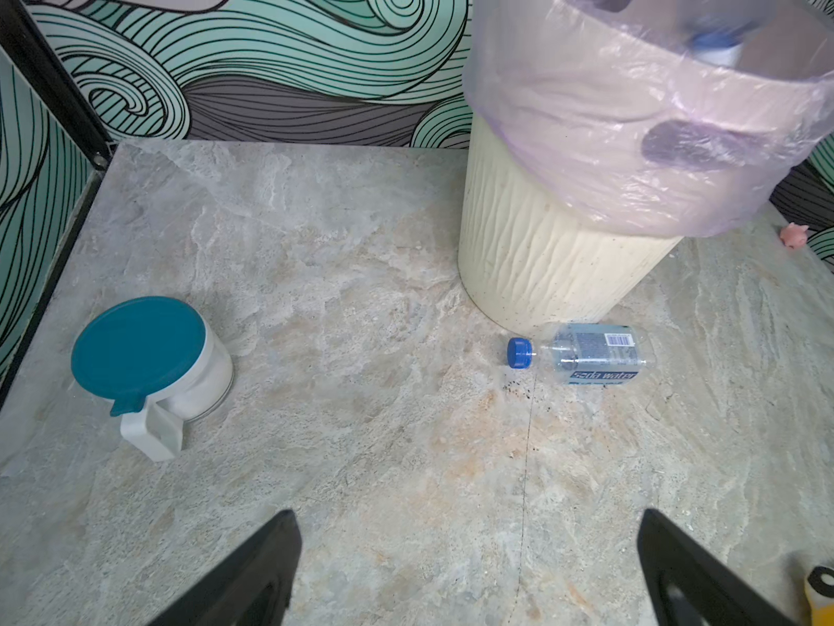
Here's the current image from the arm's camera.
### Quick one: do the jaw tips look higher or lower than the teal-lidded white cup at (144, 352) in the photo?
lower

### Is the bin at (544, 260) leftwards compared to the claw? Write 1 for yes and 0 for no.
0

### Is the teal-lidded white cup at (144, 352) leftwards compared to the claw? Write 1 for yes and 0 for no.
1

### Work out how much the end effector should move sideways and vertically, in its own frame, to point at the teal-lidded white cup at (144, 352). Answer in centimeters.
25.1 cm to the left / 5.5 cm down

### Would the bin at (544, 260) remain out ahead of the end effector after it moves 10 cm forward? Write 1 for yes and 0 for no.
1

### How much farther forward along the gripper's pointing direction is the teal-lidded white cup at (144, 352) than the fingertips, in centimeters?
about 17.7 cm

